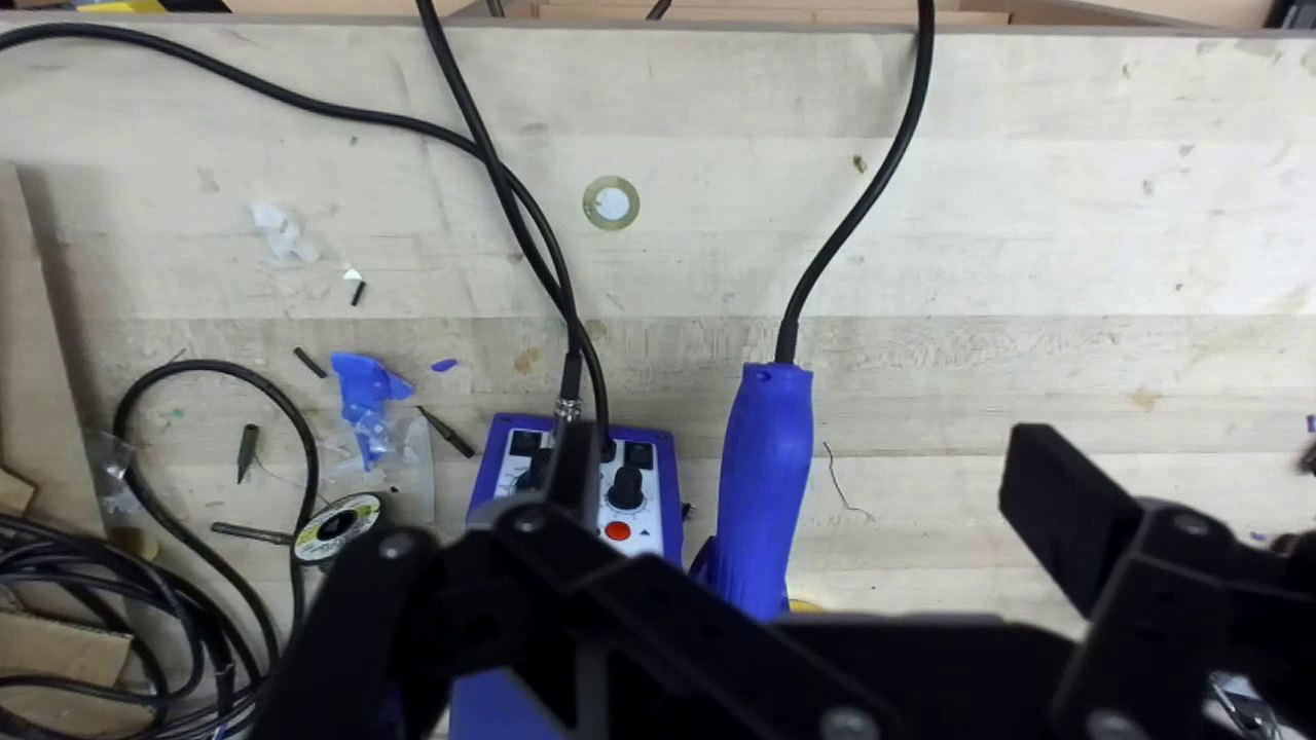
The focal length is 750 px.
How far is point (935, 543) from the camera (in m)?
0.48
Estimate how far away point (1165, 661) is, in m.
0.08
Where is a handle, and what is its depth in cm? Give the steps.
Pixel: (769, 424)
Edge pixels: (720, 482), (802, 497)
Apparent span = √((802 − 720)² + (497 − 482)²) = 83 px
Real span ≈ 3.7 cm
Distance from the camera = focal length × real span / apparent span = 750 × 3.7 / 83 = 33.4 cm
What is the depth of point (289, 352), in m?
0.39
